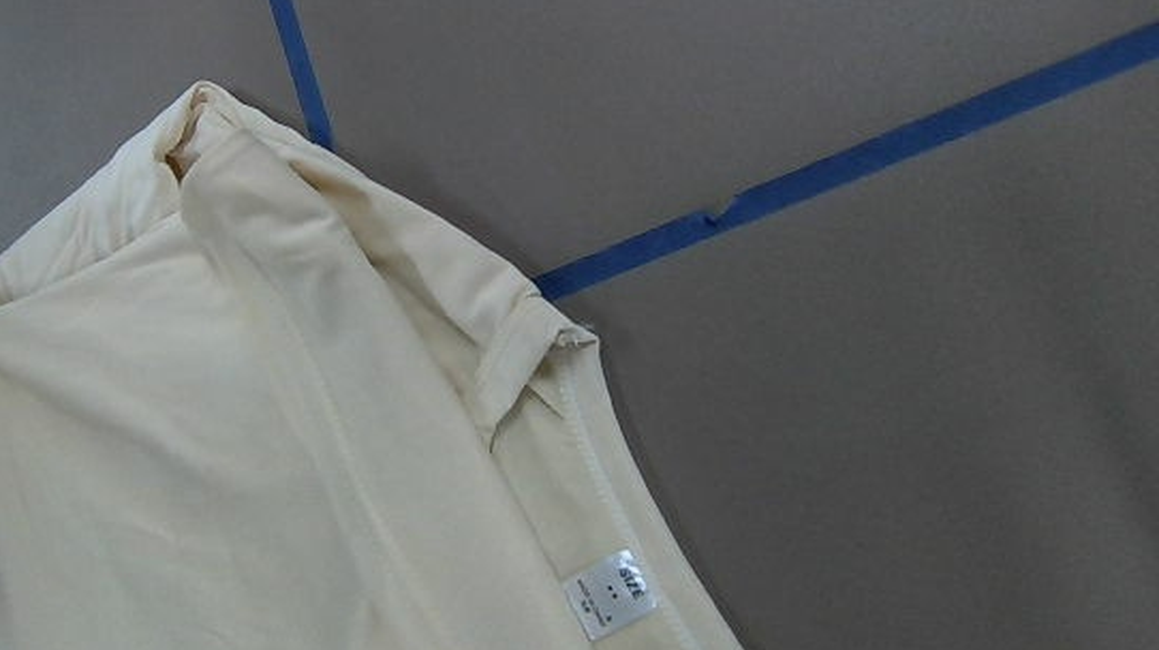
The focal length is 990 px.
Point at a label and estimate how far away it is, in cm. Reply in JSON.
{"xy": [610, 595], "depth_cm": 31.4}
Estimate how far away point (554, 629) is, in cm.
31.7
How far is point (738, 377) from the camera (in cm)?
31.3
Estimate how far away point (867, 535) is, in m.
0.292
